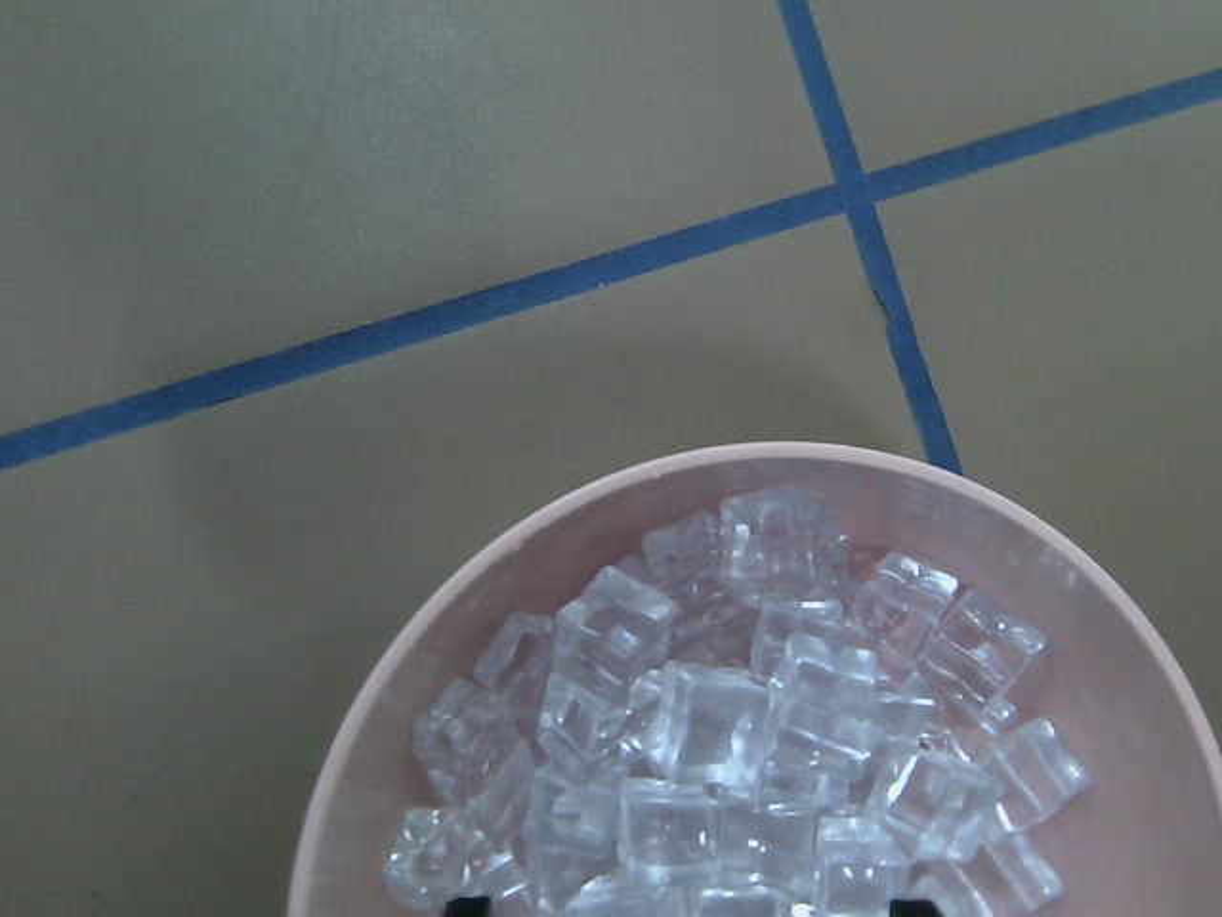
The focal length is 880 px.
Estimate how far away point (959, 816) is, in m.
0.229
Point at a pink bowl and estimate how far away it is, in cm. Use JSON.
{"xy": [1135, 845], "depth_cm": 21.3}
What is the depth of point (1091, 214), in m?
0.298
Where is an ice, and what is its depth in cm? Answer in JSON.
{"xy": [1041, 774], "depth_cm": 22.9}
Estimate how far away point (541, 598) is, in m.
0.226
